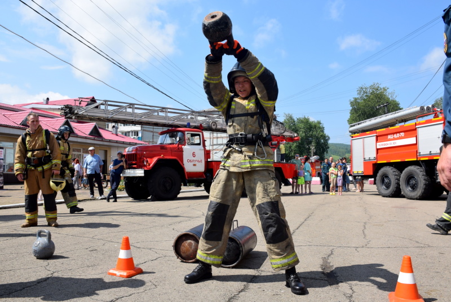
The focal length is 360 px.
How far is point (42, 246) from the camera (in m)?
4.08
